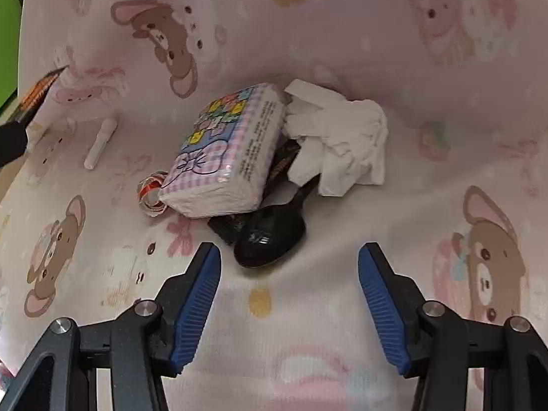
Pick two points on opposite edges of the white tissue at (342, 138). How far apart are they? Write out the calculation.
Real size ≈ 5.2 cm
Edge pixels: (288, 136), (386, 140)
Apparent size = √((386 − 288)² + (140 − 136)²) = 98 px
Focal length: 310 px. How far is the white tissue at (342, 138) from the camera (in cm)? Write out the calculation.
Depth = focal length × real size / apparent size = 310 × 5.2 / 98 = 16.4 cm
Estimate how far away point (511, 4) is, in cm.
10.7
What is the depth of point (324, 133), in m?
0.16
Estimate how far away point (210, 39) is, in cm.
17.4
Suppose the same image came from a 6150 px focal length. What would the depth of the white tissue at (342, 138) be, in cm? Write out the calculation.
Depth = focal length × real size / apparent size = 6150 × 5.2 / 98 = 326.3 cm
